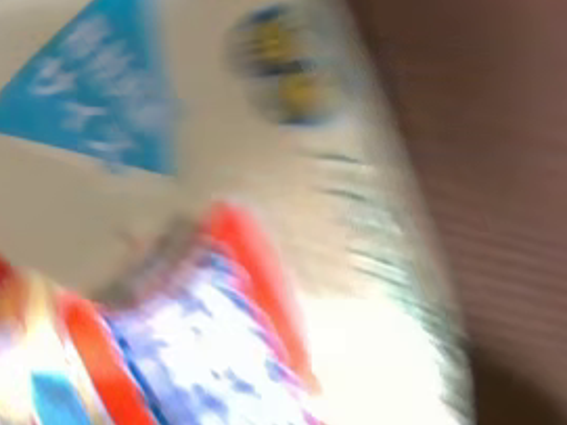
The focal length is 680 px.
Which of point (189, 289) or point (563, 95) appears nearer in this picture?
point (189, 289)

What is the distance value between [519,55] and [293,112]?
5.5 centimetres

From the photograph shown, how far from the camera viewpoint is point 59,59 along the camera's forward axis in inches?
4.90

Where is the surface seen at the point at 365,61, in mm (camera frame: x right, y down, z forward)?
(16, -31, 151)

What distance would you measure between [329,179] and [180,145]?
1.25 inches

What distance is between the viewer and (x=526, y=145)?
0.17 m

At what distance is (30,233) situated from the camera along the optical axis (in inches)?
4.93

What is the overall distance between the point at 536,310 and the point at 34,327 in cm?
12.3

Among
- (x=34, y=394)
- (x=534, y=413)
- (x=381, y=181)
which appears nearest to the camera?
(x=34, y=394)

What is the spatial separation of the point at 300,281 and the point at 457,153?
0.161ft

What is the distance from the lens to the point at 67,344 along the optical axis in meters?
0.13

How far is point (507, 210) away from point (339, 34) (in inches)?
2.31

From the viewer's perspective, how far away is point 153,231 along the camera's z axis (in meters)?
0.13

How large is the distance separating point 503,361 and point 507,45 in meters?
0.08

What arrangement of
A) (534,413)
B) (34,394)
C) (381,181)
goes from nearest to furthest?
(34,394) → (381,181) → (534,413)

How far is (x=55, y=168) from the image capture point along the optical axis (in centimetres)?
12.6

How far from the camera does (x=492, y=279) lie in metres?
0.17

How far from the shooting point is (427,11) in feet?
0.50

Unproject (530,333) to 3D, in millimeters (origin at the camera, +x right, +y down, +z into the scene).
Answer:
(60, 31, 182)

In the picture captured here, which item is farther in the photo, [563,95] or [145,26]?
[563,95]

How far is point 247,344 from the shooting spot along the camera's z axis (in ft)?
0.45

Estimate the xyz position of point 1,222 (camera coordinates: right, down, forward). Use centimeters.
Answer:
(-5.4, 0.2, 12.3)
